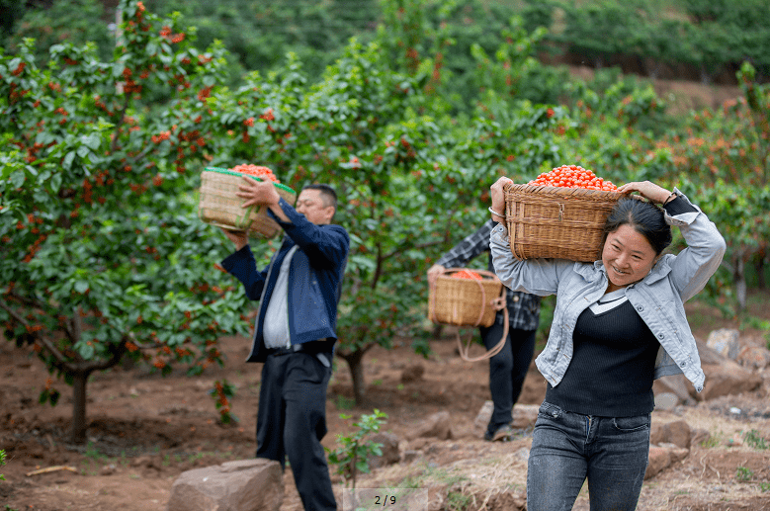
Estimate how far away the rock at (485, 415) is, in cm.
571.1
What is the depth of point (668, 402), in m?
6.293
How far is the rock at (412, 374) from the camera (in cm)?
827.3
